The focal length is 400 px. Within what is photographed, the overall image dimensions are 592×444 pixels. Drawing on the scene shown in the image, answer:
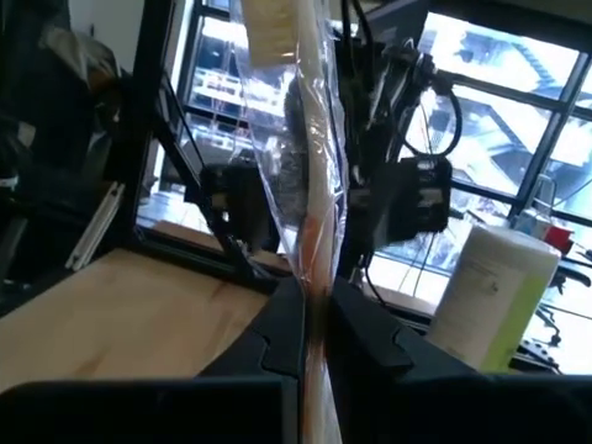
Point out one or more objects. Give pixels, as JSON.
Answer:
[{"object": "wrapped toothbrush", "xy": [302, 162]}]

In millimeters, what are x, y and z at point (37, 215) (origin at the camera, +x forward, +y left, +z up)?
(668, 449, 12)

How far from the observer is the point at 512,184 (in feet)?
11.264

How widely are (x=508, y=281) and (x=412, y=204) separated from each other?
286 millimetres

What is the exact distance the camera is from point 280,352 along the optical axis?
2.55 inches

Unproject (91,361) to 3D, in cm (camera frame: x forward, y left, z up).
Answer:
(39.7, 20.9, -14.3)

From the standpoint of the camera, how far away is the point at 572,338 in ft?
10.204

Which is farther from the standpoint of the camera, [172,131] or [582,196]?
[582,196]

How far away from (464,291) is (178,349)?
0.366m

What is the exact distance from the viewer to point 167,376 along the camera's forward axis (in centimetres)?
41.0

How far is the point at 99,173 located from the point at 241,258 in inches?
34.56

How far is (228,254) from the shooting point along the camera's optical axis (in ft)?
2.157

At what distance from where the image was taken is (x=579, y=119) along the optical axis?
326.8 centimetres

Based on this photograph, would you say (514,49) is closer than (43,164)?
No

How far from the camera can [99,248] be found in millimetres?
615

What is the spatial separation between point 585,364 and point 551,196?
50.42 inches

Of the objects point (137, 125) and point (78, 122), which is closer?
point (137, 125)

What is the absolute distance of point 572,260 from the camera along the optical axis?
2.160 m
